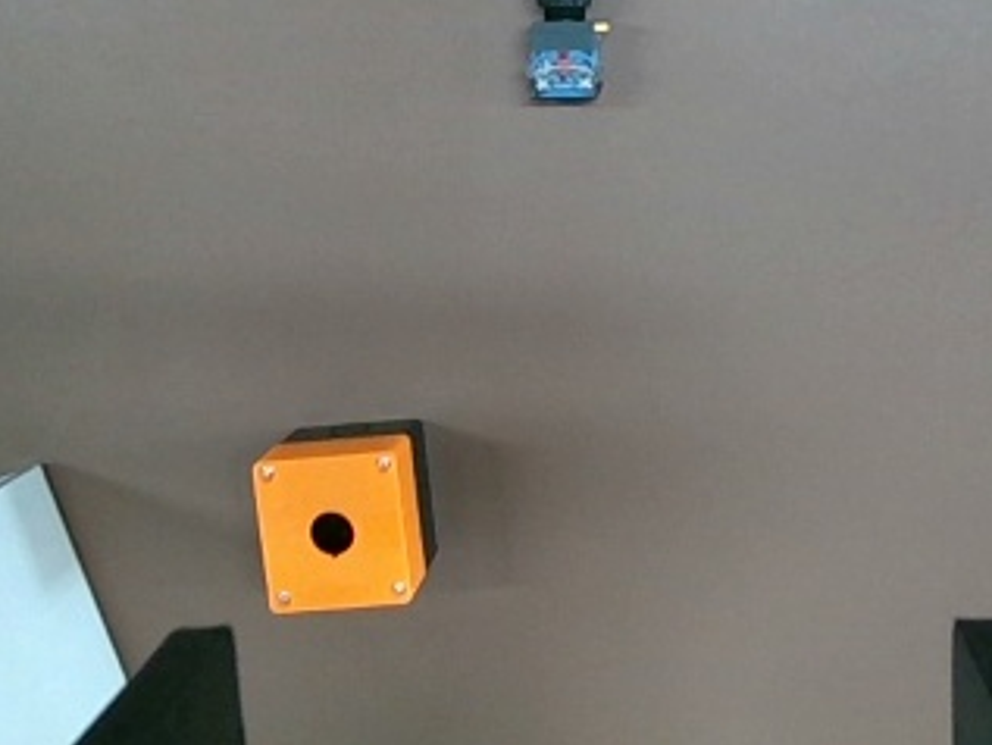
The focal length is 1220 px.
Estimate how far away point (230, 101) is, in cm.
64.4
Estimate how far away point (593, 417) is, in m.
0.654
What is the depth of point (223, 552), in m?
0.665
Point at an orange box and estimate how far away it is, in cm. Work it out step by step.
Location: (339, 496)
Edges: (336, 426), (352, 606)
Size in pixels = sqrt((352 - 336)^2 + (606 - 426)^2) = 181 px
Real size ≈ 9.0 cm
Distance = focal length * real size / size in pixels = 1220 * 9.0 / 181 = 60.7 cm
